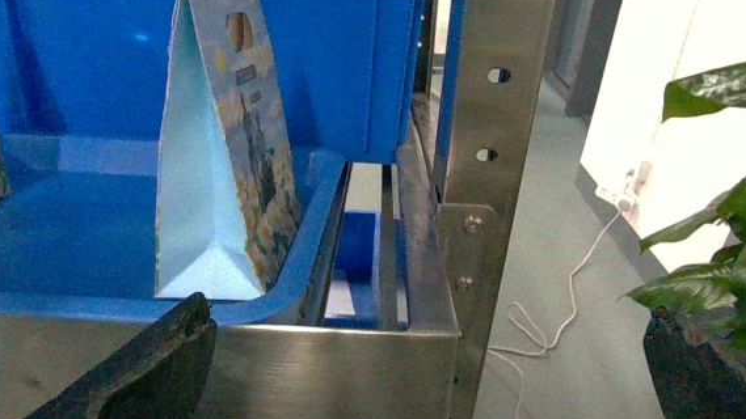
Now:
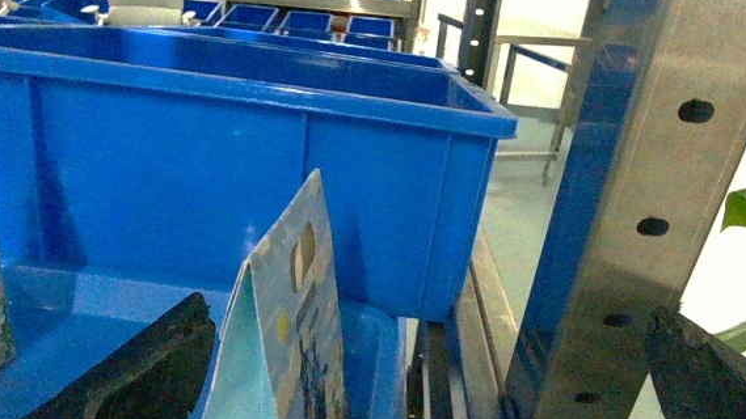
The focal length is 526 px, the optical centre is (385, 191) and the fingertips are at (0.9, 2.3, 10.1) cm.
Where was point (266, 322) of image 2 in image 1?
[204, 39]
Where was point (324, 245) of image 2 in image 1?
[263, 47]
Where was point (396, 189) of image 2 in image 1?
[336, 37]
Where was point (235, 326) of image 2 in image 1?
[180, 43]
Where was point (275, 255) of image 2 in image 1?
[211, 0]
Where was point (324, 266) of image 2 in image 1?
[265, 66]
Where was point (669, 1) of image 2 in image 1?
out of view
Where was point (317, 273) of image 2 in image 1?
[257, 62]
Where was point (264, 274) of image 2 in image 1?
[199, 3]
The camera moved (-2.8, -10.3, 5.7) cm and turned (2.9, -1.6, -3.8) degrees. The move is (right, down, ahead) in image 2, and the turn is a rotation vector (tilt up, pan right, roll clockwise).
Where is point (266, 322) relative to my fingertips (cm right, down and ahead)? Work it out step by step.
Same point in image 1: (204, 39)
Lens distortion: small
Corrected for the turn = (204, 39) rotated by (-2.9, 1.6, 3.8) degrees = (232, 58)
Disparity in y = 58 - 322 = -264 px
Pixels from centre = 58 - 191 = -133 px
Depth = (focal length · move down - pixels from centre · move ahead) / disparity = (526 · (-10.3) - (-133) · 5.7) / (-264) = (-5417.8 - (-758.1)) / (-264) = -4659.7 / (-264) = 17.7 cm
Right of the camera = (x - centre x) · depth / focal length = (266 - 385) · 17.7 / 526 = -4.0 cm
Down from the camera = (y - centre y) · depth / focal length = (322 - 191) · 17.7 / 526 = 4.4 cm
Offset = (right, down, depth) - fingertips = (-4.0, 4.4, 17.7) - (0.9, 2.3, 10.1) = (-4.9, 2.1, 7.6) cm
Between the fingers? no
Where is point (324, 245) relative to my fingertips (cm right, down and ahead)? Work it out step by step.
Same point in image 1: (263, 47)
Lens distortion: small
Corrected for the turn = (263, 47) rotated by (-2.9, 1.6, 3.8) degrees = (289, 69)
Disparity in y = 69 - 245 = -176 px
Pixels from centre = 69 - 191 = -122 px
Depth = (focal length · move down - pixels from centre · move ahead) / disparity = (526 · (-10.3) - (-122) · 5.7) / (-176) = (-5417.8 - (-695.4)) / (-176) = -4722.4 / (-176) = 26.8 cm
Right of the camera = (x - centre x) · depth / focal length = (324 - 385) · 26.8 / 526 = -3.1 cm
Down from the camera = (y - centre y) · depth / focal length = (245 - 191) · 26.8 / 526 = 2.8 cm
Offset = (right, down, depth) - fingertips = (-3.1, 2.8, 26.8) - (0.9, 2.3, 10.1) = (-4.0, 0.5, 16.7) cm
Between the fingers? no
